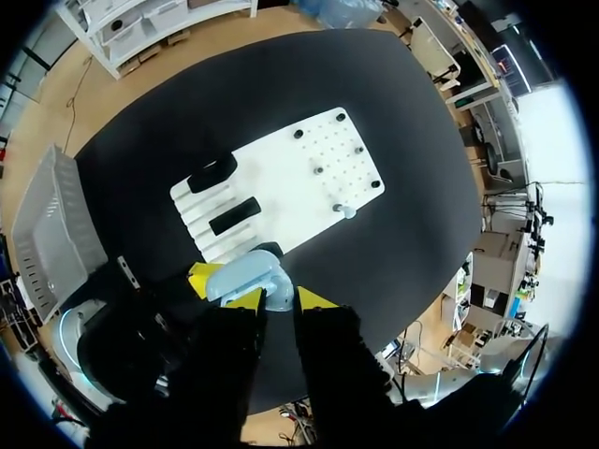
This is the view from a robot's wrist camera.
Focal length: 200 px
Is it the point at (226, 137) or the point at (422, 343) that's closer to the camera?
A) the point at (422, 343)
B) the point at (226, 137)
B
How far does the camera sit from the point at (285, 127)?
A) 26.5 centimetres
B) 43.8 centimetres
A
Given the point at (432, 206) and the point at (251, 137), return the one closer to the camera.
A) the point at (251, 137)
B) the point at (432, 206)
A
